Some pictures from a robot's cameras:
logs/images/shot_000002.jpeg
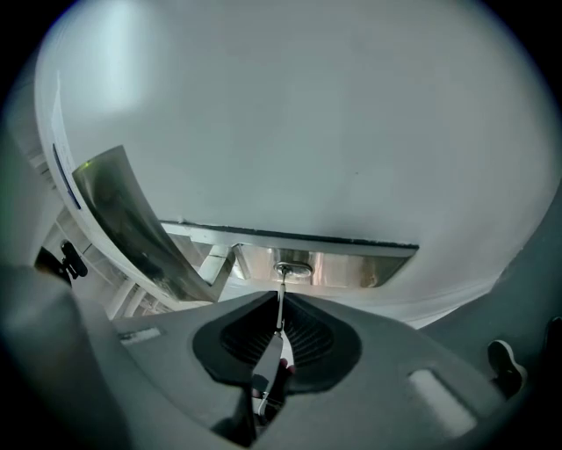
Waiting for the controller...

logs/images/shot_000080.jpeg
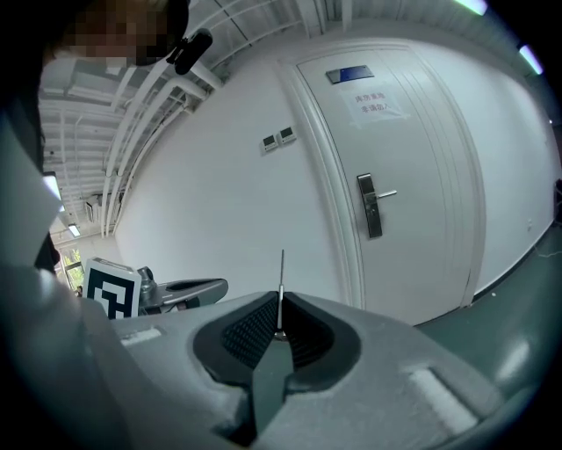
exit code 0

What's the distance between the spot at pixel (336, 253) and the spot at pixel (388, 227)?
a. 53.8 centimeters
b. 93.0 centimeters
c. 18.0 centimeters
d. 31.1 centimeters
d.
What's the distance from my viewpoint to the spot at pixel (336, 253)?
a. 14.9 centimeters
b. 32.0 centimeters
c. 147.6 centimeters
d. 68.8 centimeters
d.
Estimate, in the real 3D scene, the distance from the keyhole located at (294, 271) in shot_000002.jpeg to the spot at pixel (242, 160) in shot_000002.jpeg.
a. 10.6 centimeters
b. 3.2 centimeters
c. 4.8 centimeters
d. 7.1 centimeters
a.
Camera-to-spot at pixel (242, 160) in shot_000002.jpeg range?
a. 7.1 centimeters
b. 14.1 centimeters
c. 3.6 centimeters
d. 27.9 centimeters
a.
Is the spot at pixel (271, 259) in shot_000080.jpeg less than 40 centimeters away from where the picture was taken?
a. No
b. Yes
a.
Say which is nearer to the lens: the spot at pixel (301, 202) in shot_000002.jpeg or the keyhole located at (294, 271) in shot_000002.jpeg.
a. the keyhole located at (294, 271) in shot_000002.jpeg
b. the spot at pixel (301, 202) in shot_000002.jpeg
b.
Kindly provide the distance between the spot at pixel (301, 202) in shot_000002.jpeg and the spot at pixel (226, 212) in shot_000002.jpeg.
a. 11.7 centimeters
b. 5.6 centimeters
b.
